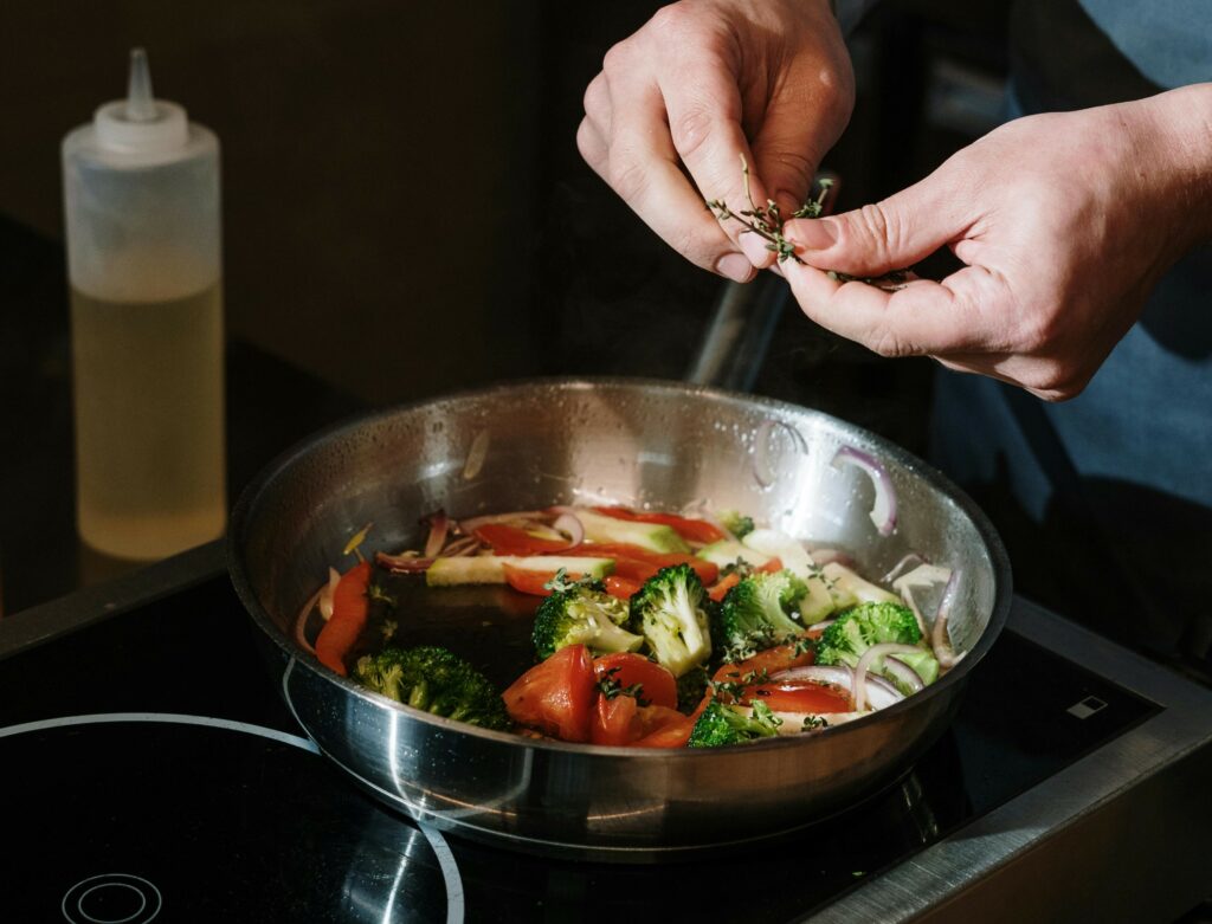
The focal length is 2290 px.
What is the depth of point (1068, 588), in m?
1.037
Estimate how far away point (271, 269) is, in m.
1.393
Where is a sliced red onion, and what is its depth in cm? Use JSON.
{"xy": [844, 682], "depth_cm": 77.3}
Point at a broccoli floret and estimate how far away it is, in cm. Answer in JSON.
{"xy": [434, 684], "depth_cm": 73.1}
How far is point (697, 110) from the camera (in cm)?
79.0
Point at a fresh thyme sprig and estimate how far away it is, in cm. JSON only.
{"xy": [774, 224], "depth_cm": 76.4}
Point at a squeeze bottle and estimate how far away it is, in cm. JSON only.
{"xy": [147, 324], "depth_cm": 102.8}
